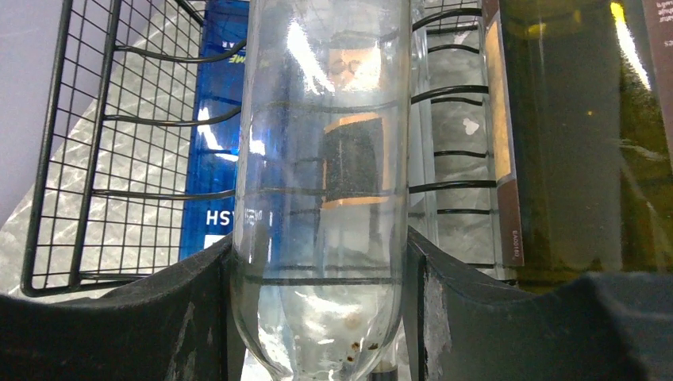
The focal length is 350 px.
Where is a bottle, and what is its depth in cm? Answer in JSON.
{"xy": [323, 202], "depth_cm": 10.8}
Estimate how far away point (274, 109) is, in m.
0.111
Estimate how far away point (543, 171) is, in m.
0.101
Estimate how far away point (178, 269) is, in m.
0.093
